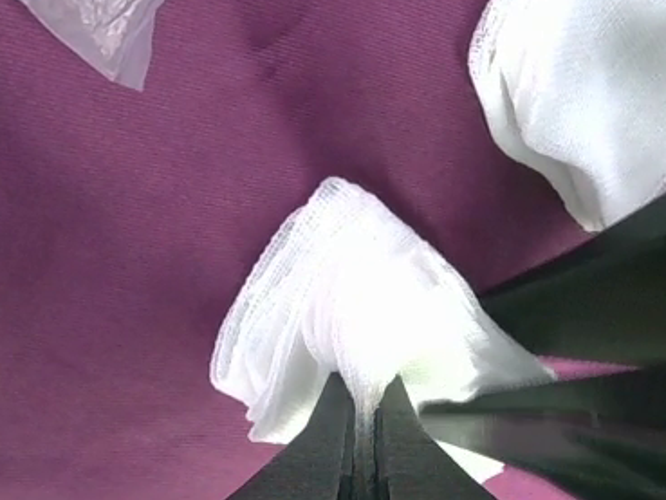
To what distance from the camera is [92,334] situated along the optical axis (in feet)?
0.44

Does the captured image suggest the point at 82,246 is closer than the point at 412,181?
Yes

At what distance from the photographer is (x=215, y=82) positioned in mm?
126

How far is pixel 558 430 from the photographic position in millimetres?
122

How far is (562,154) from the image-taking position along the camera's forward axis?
147 mm

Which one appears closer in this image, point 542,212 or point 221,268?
point 221,268

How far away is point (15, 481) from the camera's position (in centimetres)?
13.9

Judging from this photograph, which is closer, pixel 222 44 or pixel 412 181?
pixel 222 44

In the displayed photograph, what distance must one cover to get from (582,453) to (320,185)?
71 mm

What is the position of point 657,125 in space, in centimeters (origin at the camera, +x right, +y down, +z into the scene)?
(7.2, -2.8, 15.3)

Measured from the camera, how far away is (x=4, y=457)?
136mm

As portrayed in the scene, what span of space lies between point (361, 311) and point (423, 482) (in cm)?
4.5

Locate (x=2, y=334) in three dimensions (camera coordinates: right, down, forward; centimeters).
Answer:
(-5.9, 1.5, 12.8)

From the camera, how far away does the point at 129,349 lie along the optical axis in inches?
5.44

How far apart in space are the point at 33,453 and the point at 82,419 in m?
0.01

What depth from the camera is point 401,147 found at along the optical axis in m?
0.14

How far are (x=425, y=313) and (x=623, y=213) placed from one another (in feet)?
0.20

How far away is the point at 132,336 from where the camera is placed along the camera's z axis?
13.7 centimetres

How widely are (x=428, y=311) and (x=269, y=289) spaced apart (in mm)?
31

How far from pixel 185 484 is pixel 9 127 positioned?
0.08 meters

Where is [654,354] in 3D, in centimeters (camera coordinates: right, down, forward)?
(6.9, 2.2, 14.6)
